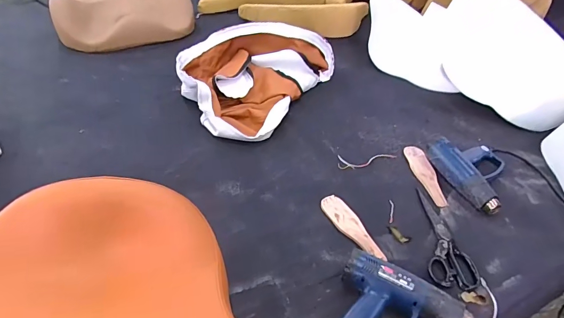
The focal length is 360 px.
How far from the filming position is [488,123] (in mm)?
1235

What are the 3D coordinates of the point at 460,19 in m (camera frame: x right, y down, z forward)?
(0.669, -0.521, 1.336)

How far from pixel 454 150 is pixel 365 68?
0.645 meters

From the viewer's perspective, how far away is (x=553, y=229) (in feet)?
2.925

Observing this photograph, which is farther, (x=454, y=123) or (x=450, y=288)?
(x=454, y=123)

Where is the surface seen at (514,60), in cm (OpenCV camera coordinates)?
(77.7, -33.1, 119.6)

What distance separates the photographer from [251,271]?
75.6cm

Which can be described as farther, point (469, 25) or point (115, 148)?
point (469, 25)

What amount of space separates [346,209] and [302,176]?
0.162 m

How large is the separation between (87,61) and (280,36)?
31.70 inches

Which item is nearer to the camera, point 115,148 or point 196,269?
point 196,269

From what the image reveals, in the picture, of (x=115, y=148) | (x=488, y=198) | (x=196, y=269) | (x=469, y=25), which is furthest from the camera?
(x=469, y=25)

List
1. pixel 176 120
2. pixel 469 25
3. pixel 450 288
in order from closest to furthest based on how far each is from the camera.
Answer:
pixel 450 288
pixel 176 120
pixel 469 25

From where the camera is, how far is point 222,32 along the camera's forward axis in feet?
4.455

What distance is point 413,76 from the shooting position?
4.646 feet

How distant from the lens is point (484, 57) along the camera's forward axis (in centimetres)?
125.2

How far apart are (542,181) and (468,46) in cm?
56.0

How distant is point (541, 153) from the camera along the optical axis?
1.133 meters

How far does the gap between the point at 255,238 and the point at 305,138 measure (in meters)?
0.395

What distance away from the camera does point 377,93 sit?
1.357 meters

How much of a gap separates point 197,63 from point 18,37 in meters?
0.912

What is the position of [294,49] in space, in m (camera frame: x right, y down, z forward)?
(0.048, -0.417, 1.368)

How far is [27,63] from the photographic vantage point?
1427 millimetres
